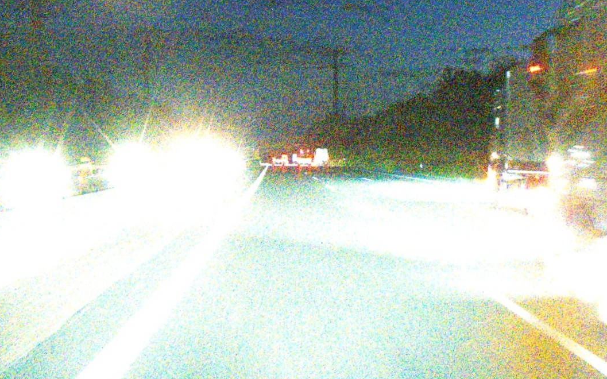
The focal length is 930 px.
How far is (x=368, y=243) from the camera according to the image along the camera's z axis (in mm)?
16138

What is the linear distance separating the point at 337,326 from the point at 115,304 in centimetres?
243

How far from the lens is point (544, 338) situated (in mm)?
7831

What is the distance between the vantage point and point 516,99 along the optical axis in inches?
1019

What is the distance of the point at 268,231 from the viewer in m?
18.5

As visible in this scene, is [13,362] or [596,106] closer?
[13,362]

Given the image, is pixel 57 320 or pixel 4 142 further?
pixel 4 142

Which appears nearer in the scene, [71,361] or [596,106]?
[71,361]

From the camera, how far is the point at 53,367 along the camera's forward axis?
21.6 ft

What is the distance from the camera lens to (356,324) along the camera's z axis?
335 inches

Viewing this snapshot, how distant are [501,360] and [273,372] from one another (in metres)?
1.78

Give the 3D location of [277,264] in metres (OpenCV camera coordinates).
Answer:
(-0.36, 1.00, 13.01)

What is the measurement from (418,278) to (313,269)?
155cm

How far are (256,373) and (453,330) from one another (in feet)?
7.76

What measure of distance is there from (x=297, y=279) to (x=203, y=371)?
493cm

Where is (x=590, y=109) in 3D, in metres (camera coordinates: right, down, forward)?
(2.58, -0.68, 8.31)

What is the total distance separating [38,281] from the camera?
1109 cm

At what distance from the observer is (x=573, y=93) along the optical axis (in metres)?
8.36

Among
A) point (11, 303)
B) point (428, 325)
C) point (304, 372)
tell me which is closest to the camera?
point (304, 372)

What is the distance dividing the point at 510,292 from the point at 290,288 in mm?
2482

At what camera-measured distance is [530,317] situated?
8821 mm

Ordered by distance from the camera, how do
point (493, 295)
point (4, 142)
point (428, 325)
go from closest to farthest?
point (428, 325) < point (493, 295) < point (4, 142)

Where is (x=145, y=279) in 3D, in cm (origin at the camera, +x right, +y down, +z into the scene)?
(-191, 104, 1122)
